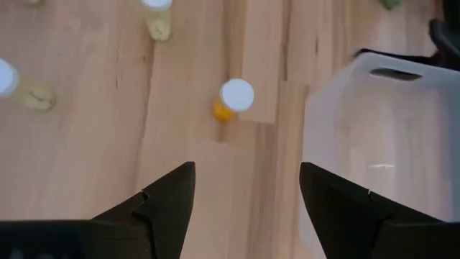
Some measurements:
From the camera's point of view, which way should the gripper move to get away from the bottle @ 157,11, left or right?

right

If the round white cap @ 237,91 were pulled directly toward the bottle @ 157,11, would it move to the left or right in the image?

left

If the robot collected items in top-down order as shown in the photo, which of the bottle @ 157,11 or the round white cap @ 237,91 would be collected later?

the round white cap

